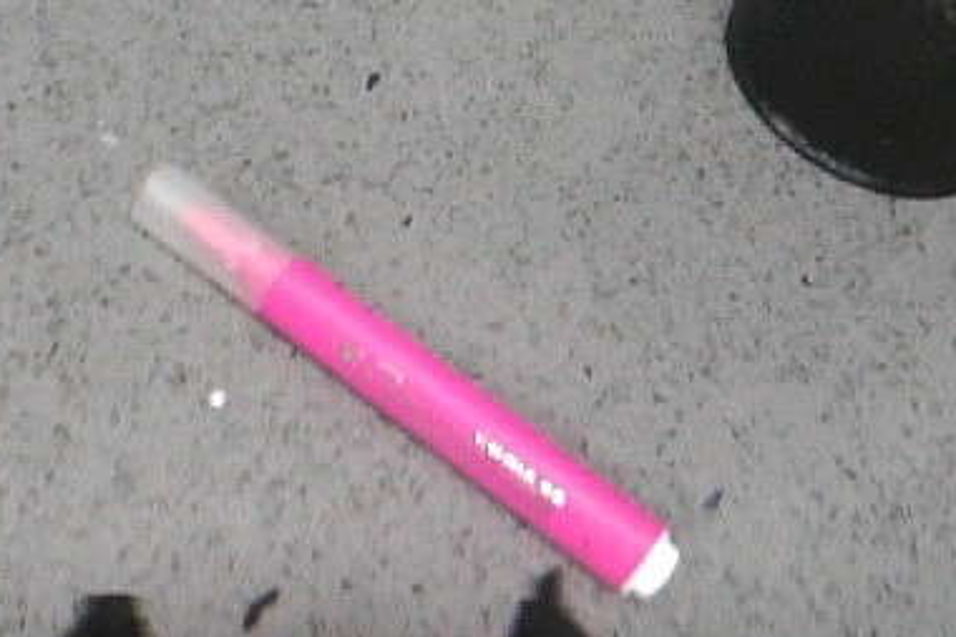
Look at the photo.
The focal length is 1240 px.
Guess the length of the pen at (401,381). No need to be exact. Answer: ~13 cm
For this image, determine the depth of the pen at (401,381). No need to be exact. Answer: ~25 cm
